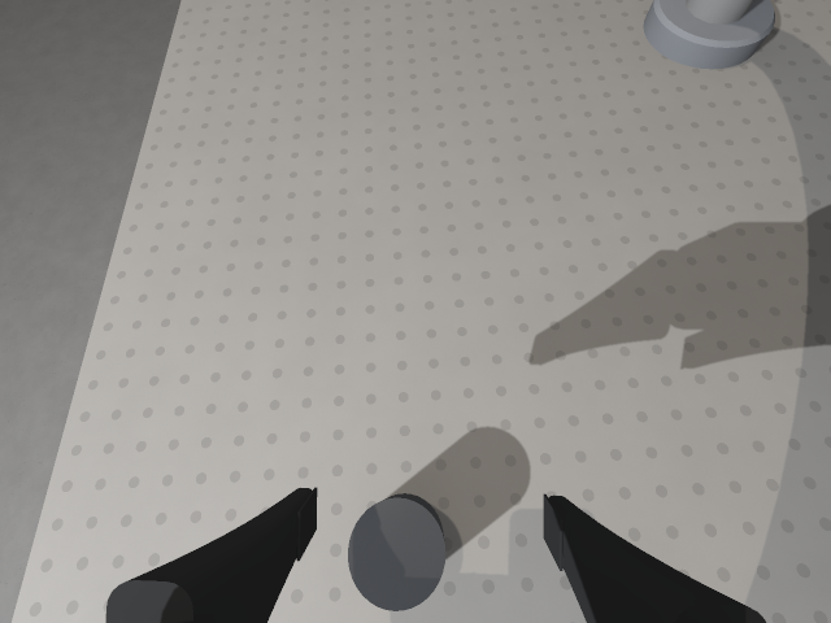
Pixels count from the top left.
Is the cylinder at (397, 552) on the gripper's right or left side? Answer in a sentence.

With respect to the fingers, the cylinder at (397, 552) is located on the left.

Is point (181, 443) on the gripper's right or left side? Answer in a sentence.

With respect to the fingers, point (181, 443) is located on the left.

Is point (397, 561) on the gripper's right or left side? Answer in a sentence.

With respect to the fingers, point (397, 561) is located on the left.

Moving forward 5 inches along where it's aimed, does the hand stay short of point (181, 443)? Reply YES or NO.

NO

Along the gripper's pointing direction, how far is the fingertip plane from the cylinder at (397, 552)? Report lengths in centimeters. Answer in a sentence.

Measured along the approach axis, the fingertips are short of the cylinder at (397, 552) by 3.8 centimeters.

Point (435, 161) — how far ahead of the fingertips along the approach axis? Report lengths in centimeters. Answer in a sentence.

The axial distance from the jaws to point (435, 161) is 16.5 centimeters.

